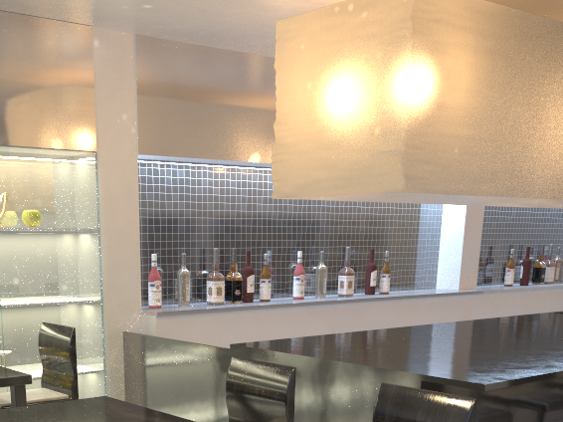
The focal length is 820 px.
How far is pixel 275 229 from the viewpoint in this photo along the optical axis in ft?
10.9

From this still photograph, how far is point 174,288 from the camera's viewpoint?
2.99 m

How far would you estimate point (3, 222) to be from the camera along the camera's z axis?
2421 millimetres

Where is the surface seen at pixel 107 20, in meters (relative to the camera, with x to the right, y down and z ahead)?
(-0.49, -0.50, 2.59)

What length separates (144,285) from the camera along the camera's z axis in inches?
114

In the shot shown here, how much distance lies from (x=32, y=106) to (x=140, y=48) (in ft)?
1.38

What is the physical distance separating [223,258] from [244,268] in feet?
0.30

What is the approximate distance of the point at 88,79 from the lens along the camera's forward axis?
263 centimetres

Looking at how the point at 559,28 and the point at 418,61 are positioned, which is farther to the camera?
the point at 559,28

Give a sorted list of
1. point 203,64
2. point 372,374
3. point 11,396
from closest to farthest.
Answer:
point 372,374
point 11,396
point 203,64

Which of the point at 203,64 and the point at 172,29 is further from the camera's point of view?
the point at 203,64

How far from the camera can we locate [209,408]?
234cm

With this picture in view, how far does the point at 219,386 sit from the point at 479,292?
6.13 ft

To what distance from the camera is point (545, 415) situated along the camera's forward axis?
2145 mm

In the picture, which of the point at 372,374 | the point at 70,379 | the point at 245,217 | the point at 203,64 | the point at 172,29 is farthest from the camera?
the point at 245,217

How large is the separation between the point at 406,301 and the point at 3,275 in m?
1.74

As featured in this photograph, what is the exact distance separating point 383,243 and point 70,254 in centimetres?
159

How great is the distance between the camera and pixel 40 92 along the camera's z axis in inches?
99.5

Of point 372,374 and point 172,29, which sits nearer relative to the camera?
point 372,374

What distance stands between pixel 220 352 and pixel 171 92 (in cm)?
92

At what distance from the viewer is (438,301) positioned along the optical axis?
144 inches

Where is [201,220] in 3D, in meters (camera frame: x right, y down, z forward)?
(-0.28, 0.03, 3.07)

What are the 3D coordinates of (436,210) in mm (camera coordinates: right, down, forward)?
(688, 17, 3968)
